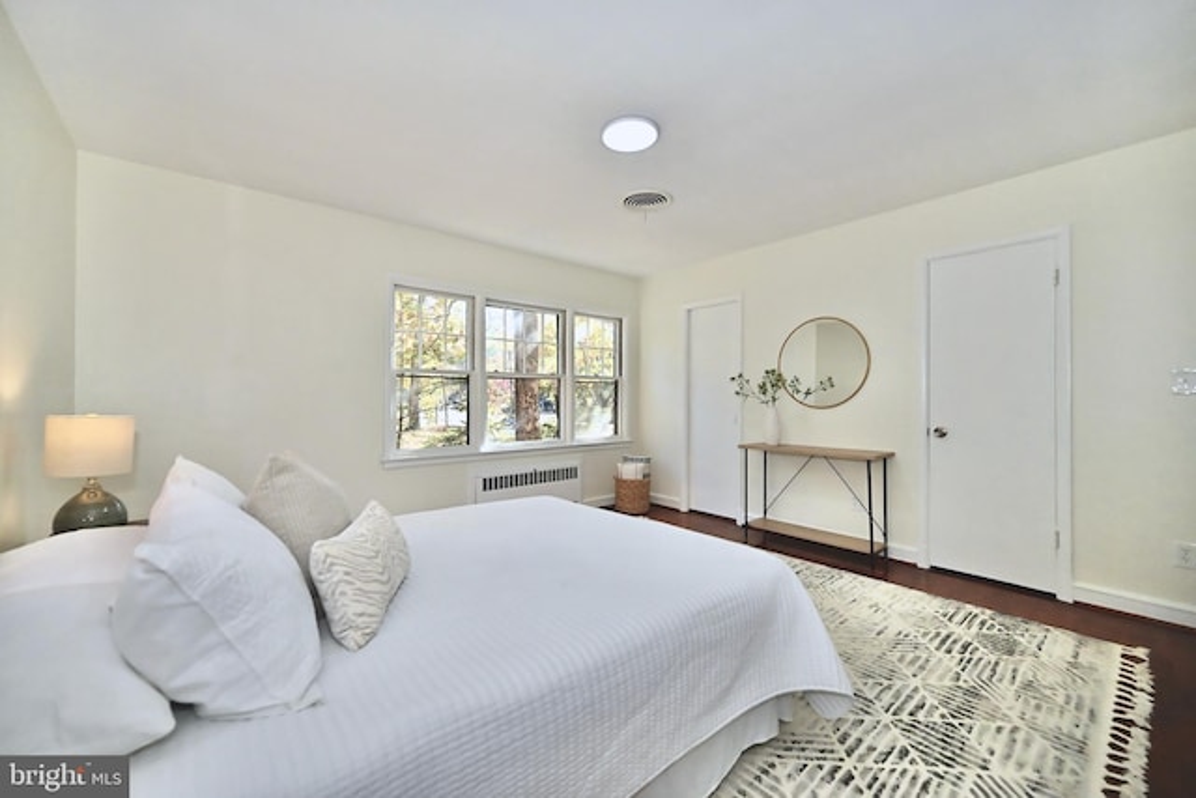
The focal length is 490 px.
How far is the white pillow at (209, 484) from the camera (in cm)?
164.7
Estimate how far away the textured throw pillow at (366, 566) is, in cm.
128.3
